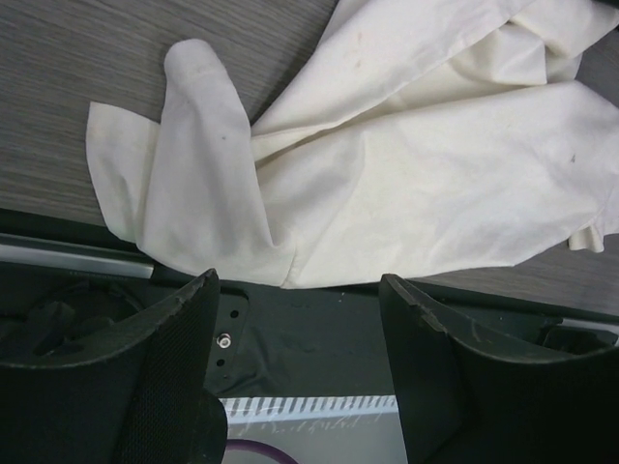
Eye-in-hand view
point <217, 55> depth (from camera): 9.0 in
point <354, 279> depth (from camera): 11.7 in
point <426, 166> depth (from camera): 11.6 in
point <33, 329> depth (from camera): 5.8 in
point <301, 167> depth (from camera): 9.5 in
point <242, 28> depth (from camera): 9.0 in
